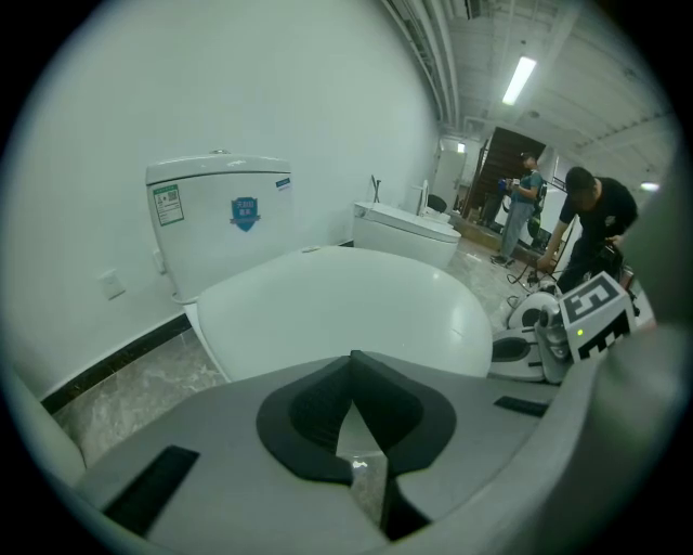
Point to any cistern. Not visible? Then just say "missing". x=221, y=221
